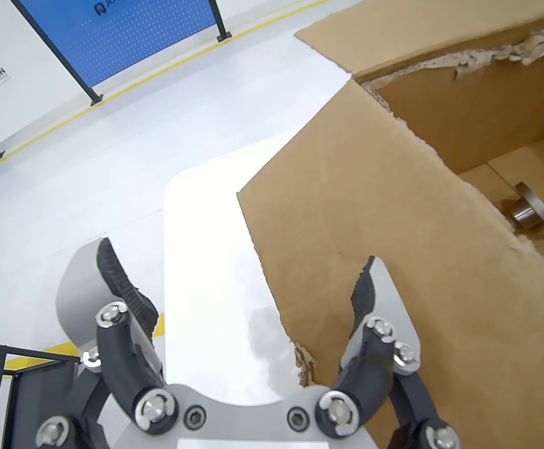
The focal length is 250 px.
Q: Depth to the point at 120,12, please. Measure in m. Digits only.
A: 2.0
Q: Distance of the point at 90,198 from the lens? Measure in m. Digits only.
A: 1.5
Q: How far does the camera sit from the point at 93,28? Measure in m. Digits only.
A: 2.0
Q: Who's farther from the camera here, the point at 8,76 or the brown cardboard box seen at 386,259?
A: point at 8,76
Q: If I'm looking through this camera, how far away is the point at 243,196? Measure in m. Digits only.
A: 0.2
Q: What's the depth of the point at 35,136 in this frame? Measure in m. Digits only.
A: 2.3
